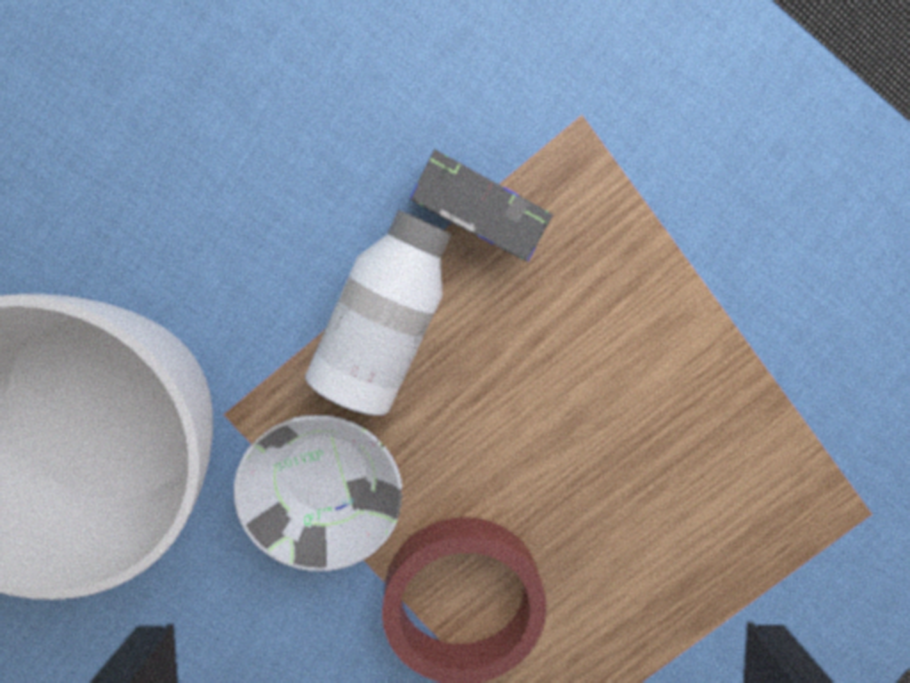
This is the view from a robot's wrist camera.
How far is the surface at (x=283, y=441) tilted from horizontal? 52 deg
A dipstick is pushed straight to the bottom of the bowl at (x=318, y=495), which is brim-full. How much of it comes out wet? 2.8 centimetres
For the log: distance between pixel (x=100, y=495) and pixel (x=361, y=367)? 17.6 centimetres
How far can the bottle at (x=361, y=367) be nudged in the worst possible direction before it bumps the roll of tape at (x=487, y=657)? 8.2 centimetres
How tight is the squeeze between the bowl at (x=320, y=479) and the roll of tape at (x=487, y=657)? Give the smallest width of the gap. 2.0 centimetres
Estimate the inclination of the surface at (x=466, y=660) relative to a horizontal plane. 89 deg
